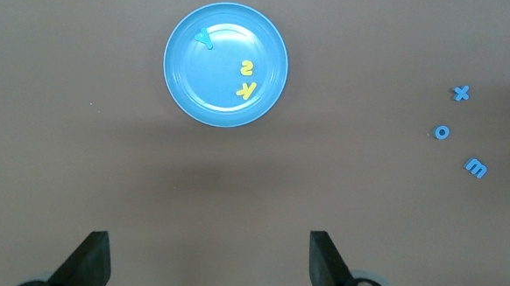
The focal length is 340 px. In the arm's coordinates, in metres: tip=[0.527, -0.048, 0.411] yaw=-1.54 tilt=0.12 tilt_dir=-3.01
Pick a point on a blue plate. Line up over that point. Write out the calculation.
Blue plate: at (224, 58)
Spot straight below the gripper: (222, 96)
Gap right in the picture ~ 0.005 m
Gap up in the picture ~ 0.063 m
Picture right, in the arm's axes = (cos(yaw), sin(yaw)) = (cos(-1.54), sin(-1.54)) = (0.031, -1.000)
Picture up, in the arm's axes = (-sin(yaw), cos(yaw)) = (1.000, 0.031)
Move = gap right * picture right + gap up * picture up = 0.005 * (0.031, -1.000) + 0.063 * (1.000, 0.031) = (0.063, -0.003) m
New position = tip + move = (0.527, -0.048) + (0.063, -0.003) = (0.590, -0.051) m
Length of the move = sqrt(0.063**2 + (-0.003)**2) = 0.063 m
Lined up before the move (within 0.02 m)? 0.063 >= 0.02, so no
